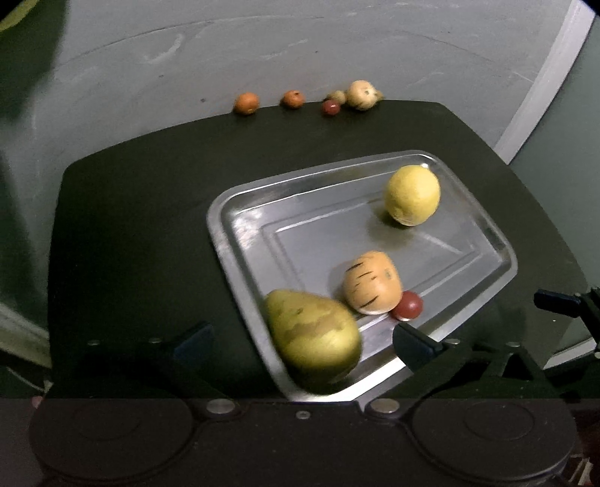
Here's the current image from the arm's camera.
Input: What is the distance between the camera and the spot at (201, 214) in inches?
Output: I'd say 9.6 inches.
Input: depth from camera for the green pear near (313, 335)
Measure in inches.
Output: Approximately 5.5 inches.
Input: How much distance separates the camera from the spot at (511, 224) in inches?
Output: Looks like 12.9 inches.
Input: Need the farther of the spot at (462, 169) and the spot at (329, 198) from the camera.
Output: The spot at (462, 169) is farther.
